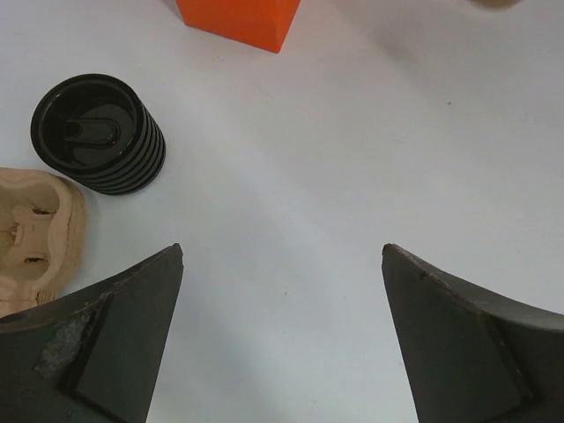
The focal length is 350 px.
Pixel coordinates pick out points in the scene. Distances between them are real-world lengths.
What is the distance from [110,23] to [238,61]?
0.148m

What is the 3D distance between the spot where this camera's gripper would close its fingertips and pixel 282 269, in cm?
18.1

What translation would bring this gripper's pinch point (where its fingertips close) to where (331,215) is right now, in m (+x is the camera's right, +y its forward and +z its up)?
(0.047, 0.186, 0.017)

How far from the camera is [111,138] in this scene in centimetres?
28.9

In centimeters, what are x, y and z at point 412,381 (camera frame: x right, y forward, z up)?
(4.4, 11.7, -5.7)

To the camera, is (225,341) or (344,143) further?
(344,143)

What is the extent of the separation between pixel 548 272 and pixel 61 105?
0.463m

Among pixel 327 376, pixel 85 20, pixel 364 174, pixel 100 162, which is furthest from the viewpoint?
pixel 85 20

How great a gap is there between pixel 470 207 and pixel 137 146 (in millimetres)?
312

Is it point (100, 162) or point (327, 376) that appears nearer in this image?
point (100, 162)

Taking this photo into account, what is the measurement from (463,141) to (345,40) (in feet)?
0.533

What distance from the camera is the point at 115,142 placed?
289mm

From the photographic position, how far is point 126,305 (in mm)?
98

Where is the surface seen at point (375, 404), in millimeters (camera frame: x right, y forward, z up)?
(82, 308, -172)

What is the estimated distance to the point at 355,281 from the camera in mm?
326

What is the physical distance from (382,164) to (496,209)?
4.74 inches

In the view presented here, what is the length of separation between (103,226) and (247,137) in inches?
6.54

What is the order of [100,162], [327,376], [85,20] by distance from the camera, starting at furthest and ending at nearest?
[85,20]
[327,376]
[100,162]

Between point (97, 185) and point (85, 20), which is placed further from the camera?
point (85, 20)

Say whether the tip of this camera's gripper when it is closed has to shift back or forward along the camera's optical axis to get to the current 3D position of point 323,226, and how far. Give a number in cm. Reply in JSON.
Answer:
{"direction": "forward", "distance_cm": 18.4}

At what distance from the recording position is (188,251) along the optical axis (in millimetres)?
330

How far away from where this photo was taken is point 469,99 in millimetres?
355

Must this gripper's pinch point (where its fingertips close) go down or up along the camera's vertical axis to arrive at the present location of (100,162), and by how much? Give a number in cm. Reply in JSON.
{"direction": "up", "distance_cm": 6.0}

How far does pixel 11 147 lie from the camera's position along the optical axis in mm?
348

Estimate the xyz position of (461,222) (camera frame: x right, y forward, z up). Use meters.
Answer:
(0.172, 0.334, -0.008)

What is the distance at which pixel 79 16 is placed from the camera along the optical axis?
37.3 centimetres

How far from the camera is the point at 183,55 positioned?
364 millimetres
